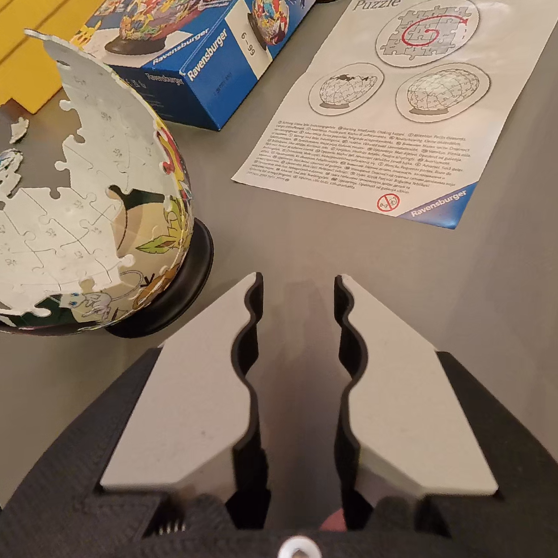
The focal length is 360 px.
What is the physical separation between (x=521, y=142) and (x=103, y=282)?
208 millimetres

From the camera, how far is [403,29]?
0.262 metres

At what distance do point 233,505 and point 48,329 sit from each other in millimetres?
111

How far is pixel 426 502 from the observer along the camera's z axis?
57 mm

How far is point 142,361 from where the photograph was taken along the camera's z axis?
9.0 cm

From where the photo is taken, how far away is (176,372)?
8.6 centimetres

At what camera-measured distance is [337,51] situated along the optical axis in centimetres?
28.0

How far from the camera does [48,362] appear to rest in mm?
240

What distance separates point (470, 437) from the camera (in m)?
0.067

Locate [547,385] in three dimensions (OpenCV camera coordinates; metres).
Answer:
(0.099, 0.040, 0.125)

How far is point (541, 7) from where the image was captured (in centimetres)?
22.0

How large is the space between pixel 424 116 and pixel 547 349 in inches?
5.80

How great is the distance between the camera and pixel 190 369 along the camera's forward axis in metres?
0.087

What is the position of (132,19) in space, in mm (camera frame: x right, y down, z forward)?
(-120, -210, 329)

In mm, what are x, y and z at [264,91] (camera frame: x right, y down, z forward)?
(-10, -139, 293)

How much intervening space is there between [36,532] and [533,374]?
15.3cm

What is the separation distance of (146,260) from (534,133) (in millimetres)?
197
